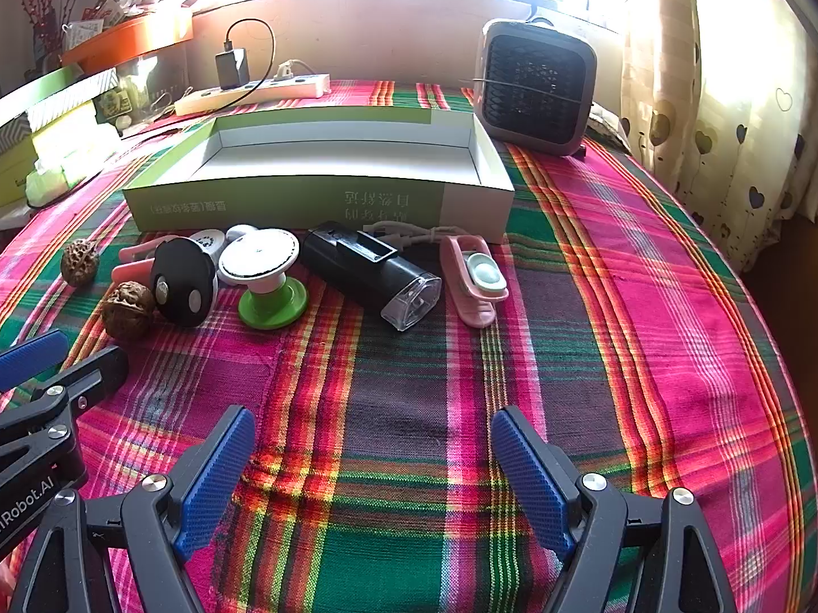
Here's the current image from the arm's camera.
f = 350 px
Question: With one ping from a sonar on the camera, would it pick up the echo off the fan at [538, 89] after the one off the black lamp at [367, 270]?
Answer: yes

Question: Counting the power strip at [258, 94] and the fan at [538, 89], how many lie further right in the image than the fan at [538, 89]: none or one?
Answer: none

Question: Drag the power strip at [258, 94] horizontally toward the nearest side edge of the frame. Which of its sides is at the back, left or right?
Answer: right

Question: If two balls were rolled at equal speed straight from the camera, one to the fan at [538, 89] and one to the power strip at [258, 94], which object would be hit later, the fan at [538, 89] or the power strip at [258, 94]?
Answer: the power strip

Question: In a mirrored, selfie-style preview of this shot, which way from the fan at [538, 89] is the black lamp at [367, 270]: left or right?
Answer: right

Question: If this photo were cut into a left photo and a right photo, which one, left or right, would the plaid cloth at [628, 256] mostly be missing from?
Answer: left

